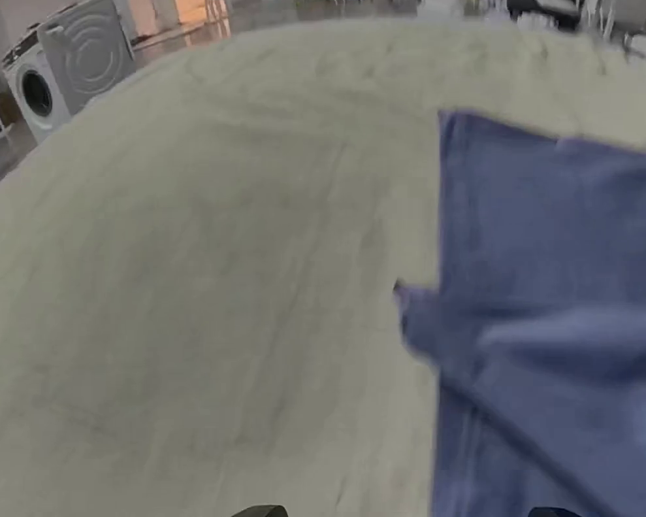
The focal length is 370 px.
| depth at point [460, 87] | 35cm |
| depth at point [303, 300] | 18cm |
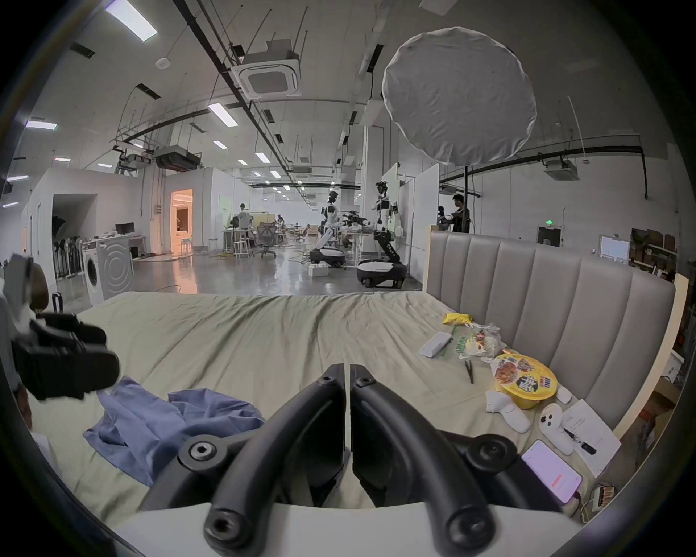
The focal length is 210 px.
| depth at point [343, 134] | 594cm |
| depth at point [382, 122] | 520cm |
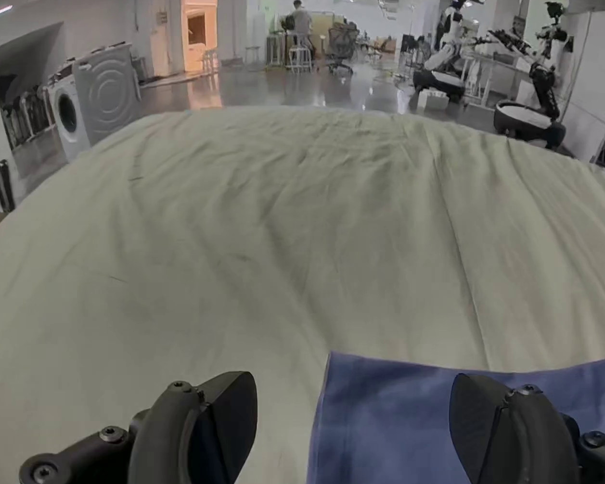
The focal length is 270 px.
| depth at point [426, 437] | 13cm |
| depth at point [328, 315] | 21cm |
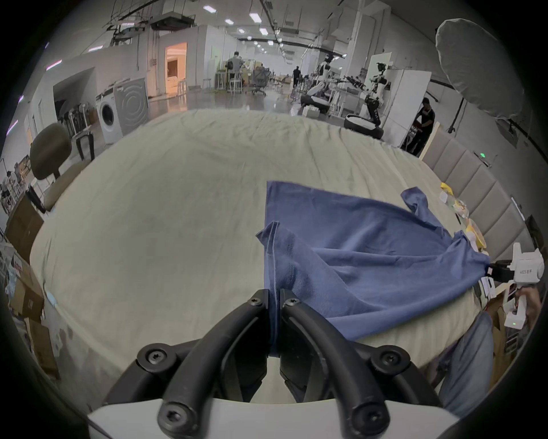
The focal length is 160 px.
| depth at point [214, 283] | 21cm |
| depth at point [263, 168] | 40cm |
